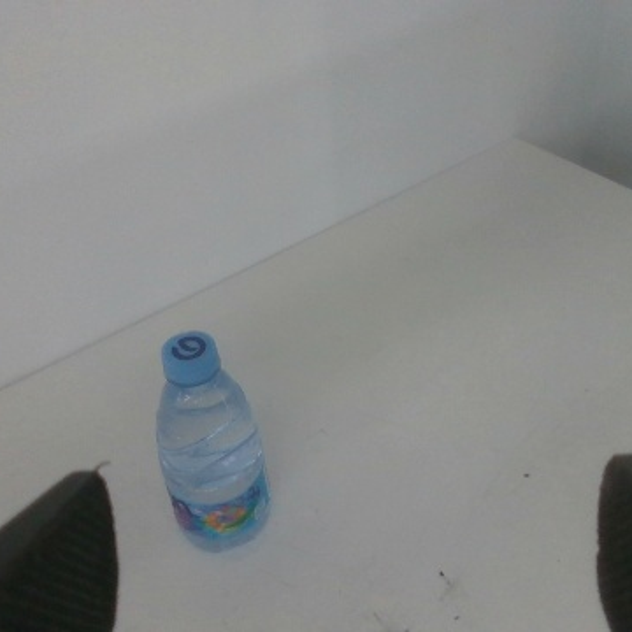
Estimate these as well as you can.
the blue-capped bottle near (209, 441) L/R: left
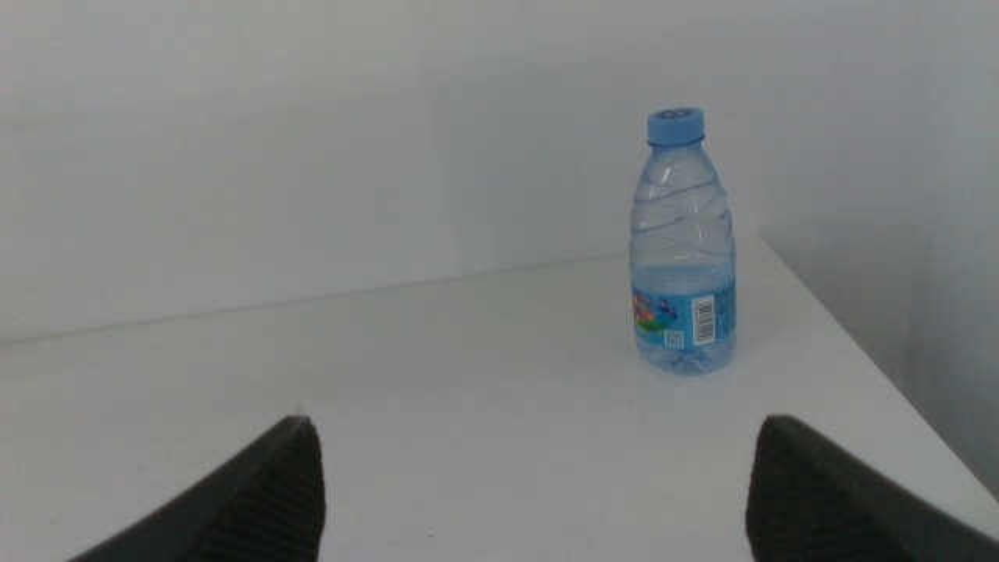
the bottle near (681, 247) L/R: right
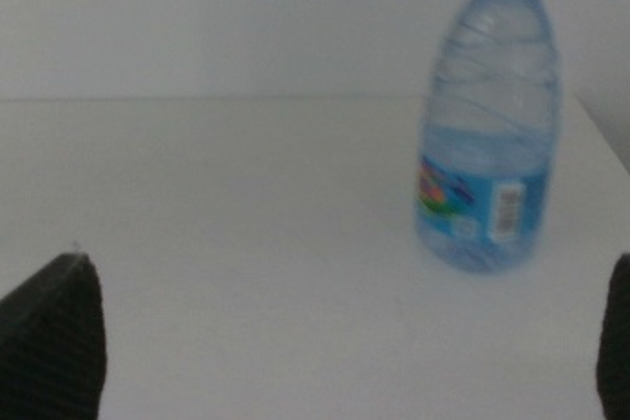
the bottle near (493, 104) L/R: right
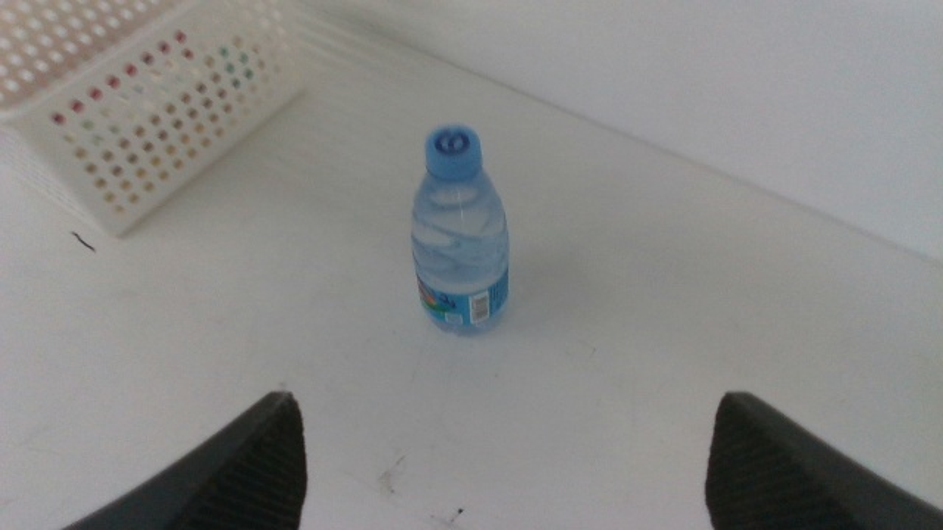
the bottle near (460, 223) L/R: left
